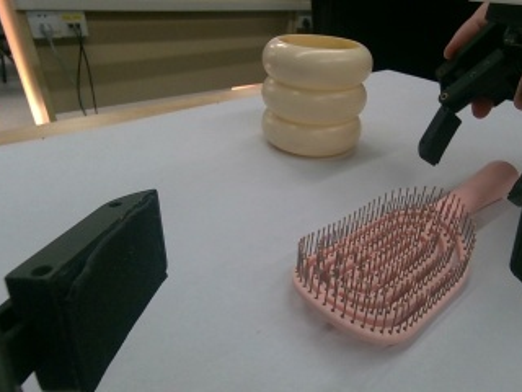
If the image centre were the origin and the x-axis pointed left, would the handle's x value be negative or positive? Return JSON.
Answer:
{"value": "negative"}
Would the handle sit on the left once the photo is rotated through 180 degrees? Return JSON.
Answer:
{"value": "yes"}
